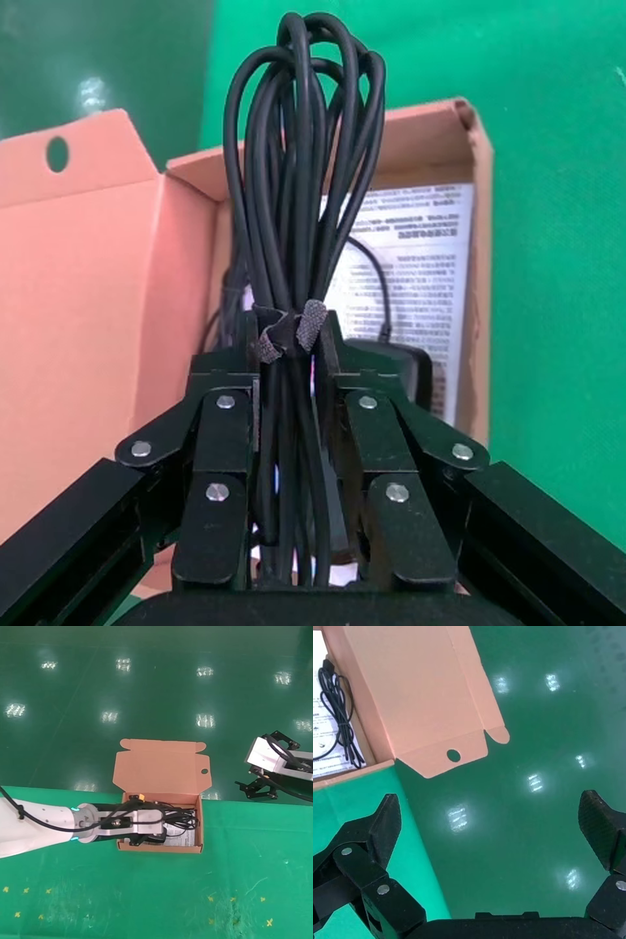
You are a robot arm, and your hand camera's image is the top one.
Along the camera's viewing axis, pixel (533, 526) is 3.7 inches out.
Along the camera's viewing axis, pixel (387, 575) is 3.2 inches out.
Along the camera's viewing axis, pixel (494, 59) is 11.7 inches out.
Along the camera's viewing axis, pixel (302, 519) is 6.1 inches out.
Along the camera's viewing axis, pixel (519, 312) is 10.7 inches out.
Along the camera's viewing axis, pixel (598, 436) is 9.9 inches out.
